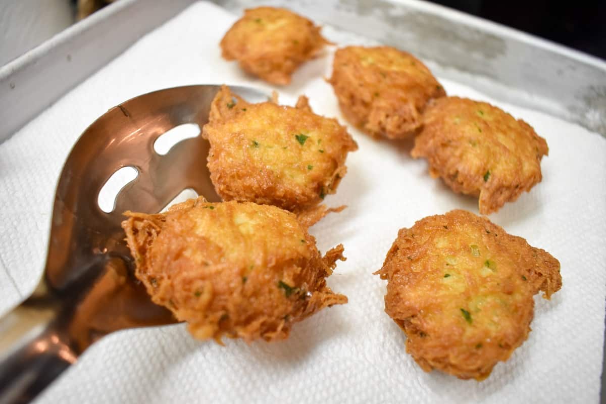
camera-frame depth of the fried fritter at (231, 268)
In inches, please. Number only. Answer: 7
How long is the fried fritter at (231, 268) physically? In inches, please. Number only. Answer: 3
